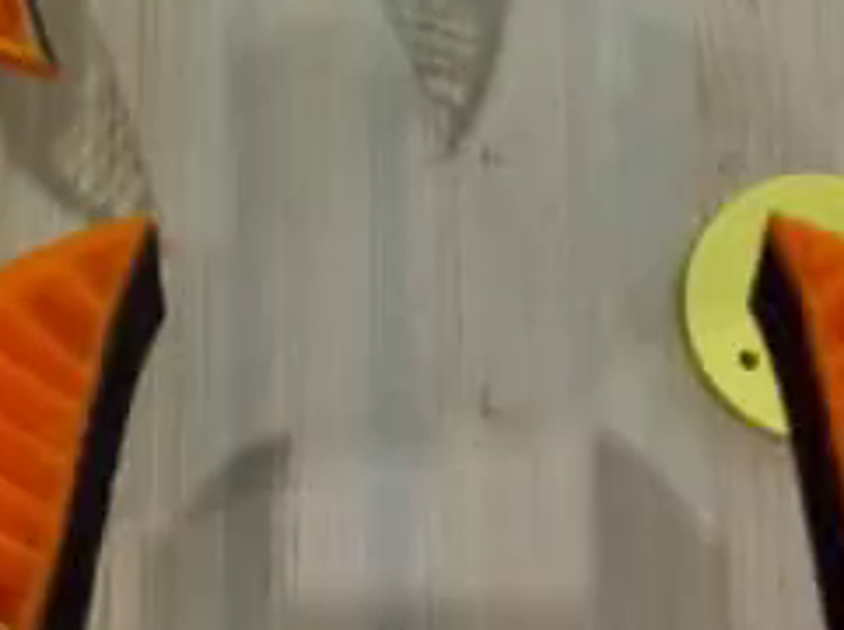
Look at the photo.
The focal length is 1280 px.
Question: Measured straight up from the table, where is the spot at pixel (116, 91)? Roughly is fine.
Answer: 0 cm

